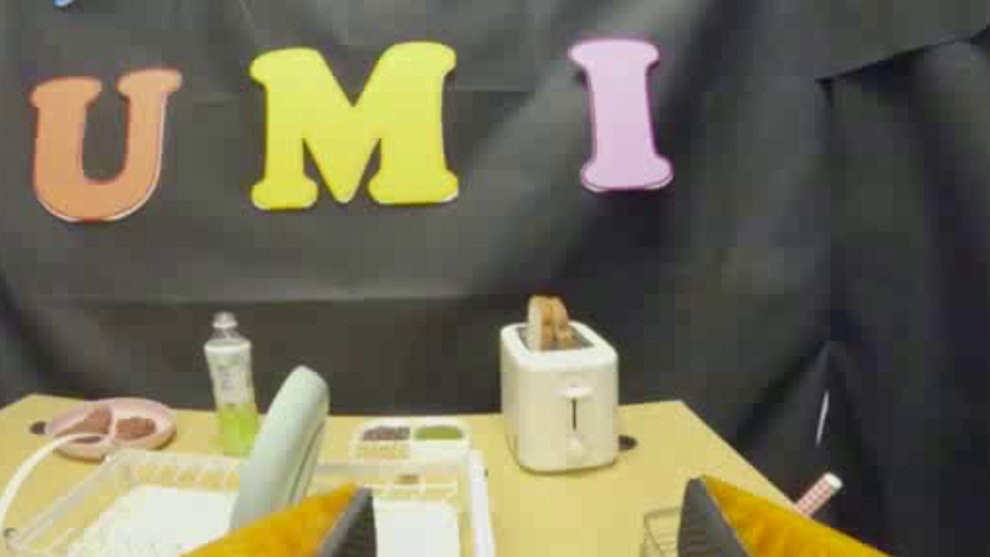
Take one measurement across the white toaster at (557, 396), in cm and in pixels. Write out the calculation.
Actual span ≈ 13.1 cm
Edge pixels: (501, 399), (614, 394)
Span in the image = √((614 - 501)² + (399 - 394)²) = 113 px
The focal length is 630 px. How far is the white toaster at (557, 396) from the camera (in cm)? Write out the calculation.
Distance = focal length · actual span / span in the image = 630 · 13.1 / 113 = 73.0 cm
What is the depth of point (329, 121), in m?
0.999
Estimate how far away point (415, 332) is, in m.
1.021
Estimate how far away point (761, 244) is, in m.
1.111
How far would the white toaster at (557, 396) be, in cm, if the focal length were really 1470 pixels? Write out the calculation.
Distance = focal length · actual span / span in the image = 1470 · 13.1 / 113 = 170.4 cm
